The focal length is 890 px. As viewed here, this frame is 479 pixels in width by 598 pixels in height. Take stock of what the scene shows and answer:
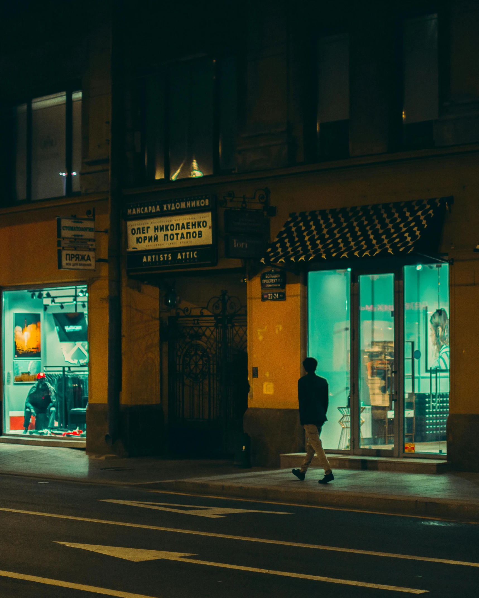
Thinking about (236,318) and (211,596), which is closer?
(211,596)

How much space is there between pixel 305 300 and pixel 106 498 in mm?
5472

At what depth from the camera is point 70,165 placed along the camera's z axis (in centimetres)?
2002

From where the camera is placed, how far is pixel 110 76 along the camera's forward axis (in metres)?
18.5

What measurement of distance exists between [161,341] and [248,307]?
290cm

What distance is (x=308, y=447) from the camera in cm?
1320

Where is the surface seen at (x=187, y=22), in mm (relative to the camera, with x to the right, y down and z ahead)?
(-1041, -5561, 17875)

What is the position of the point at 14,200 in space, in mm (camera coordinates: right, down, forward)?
(-5324, -2329, 21094)

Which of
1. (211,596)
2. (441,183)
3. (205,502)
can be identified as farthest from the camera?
(441,183)

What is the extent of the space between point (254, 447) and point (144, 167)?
651 centimetres

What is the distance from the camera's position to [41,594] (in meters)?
6.54

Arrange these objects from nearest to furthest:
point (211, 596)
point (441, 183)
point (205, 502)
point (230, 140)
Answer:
point (211, 596)
point (205, 502)
point (441, 183)
point (230, 140)

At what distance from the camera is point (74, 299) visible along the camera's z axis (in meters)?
19.7

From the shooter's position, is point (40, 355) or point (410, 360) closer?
point (410, 360)

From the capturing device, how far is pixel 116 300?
17906mm

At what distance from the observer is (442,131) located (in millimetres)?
14312

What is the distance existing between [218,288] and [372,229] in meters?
4.54

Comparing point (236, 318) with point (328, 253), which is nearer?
point (328, 253)

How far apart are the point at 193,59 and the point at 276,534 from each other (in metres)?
11.5

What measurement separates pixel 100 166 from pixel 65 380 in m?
4.86

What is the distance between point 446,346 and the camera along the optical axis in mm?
14516

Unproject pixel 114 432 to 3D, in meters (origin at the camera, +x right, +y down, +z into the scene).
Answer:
(-2.50, 2.69, 17.89)

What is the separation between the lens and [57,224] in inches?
691
